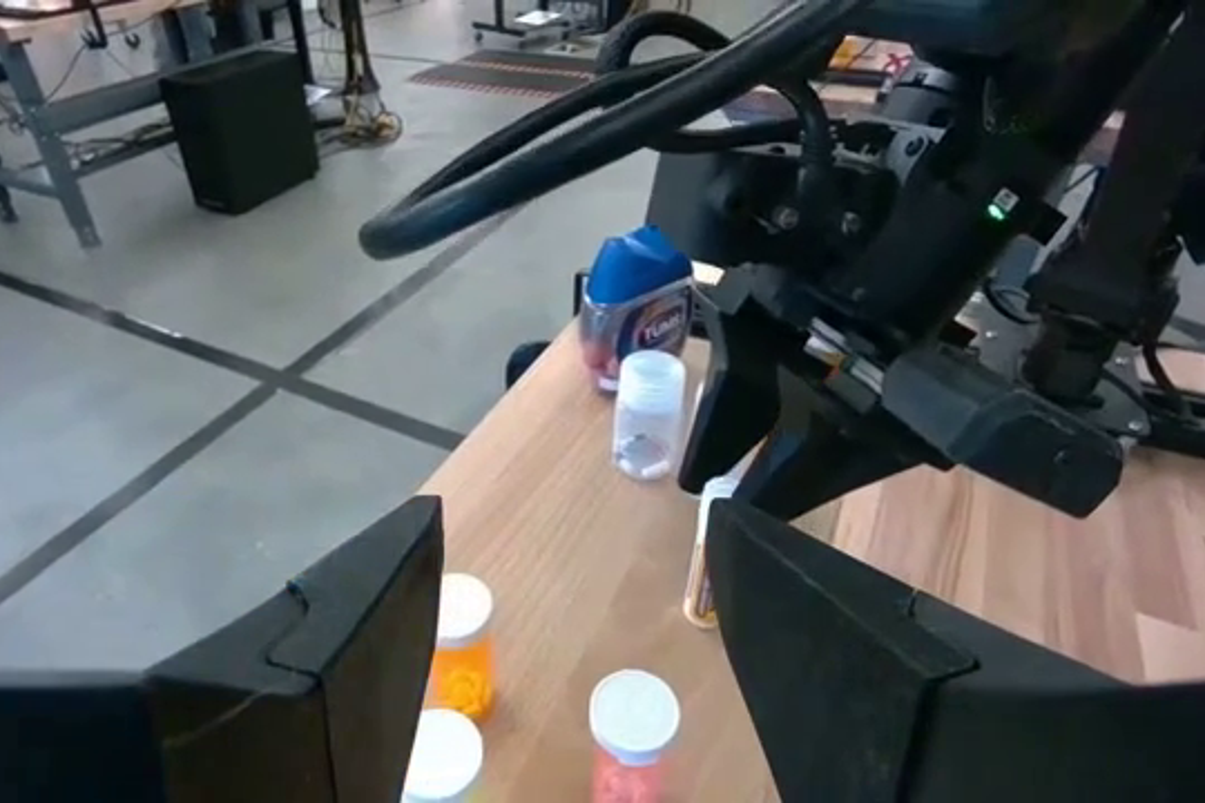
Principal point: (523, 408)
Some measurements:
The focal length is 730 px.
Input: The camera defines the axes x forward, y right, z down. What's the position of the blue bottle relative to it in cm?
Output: [40.1, 6.2, -4.9]
